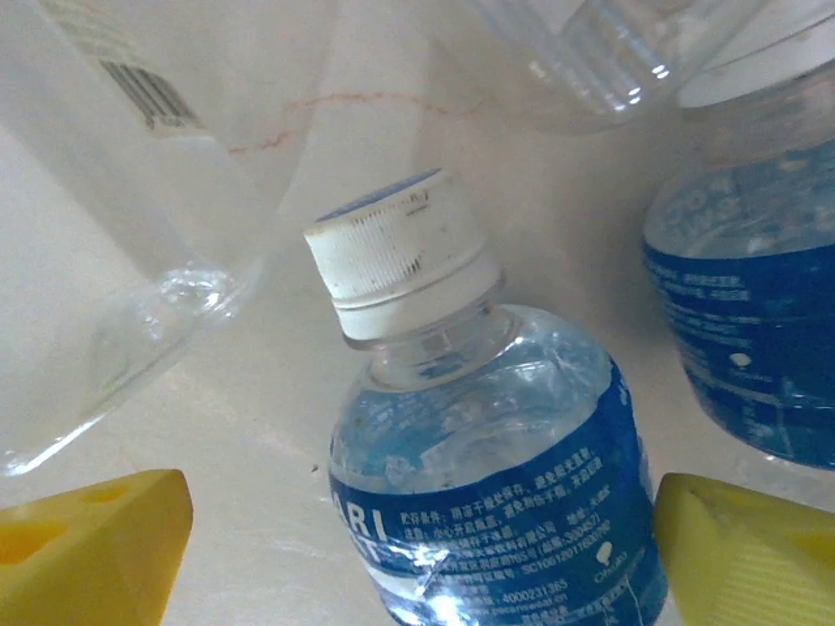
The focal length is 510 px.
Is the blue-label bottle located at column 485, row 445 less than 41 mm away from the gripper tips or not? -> yes
